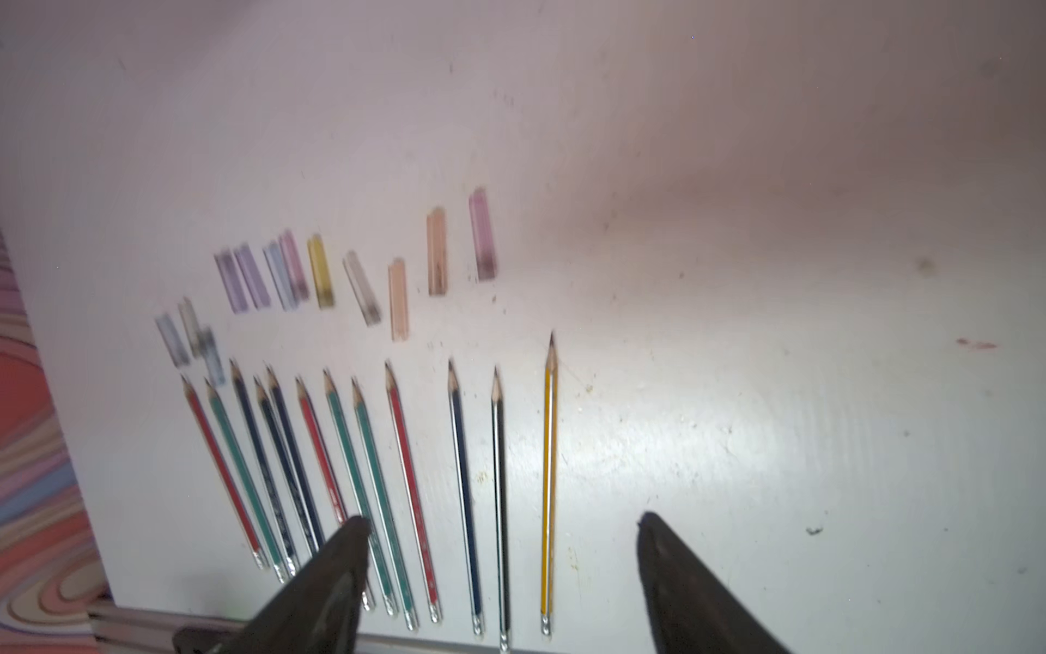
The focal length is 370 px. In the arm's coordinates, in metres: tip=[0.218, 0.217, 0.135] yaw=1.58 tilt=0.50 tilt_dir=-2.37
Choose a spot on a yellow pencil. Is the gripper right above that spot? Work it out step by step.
Yellow pencil: at (549, 362)
Going straight down, the gripper lands at: (586, 395)
Error right in the picture: about -0.022 m
Error up in the picture: about 0.017 m
Picture right, in the arm's axes = (cos(yaw), sin(yaw)) = (cos(1.58), sin(1.58)) = (-0.009, 1.000)
Picture up, in the arm's axes = (-sin(yaw), cos(yaw)) = (-1.000, -0.009)
Move = error right * picture right + error up * picture up = -0.022 * (-0.009, 1.000) + 0.017 * (-1.000, -0.009) = (-0.017, -0.022) m
Goal = tip + move = (0.218, 0.217) + (-0.017, -0.022) = (0.201, 0.195) m
Distance to move = sqrt((-0.017)^2 + (-0.022)^2) = 0.028 m
Lined up (within 0.02 m)? 0.028 >= 0.02, so no
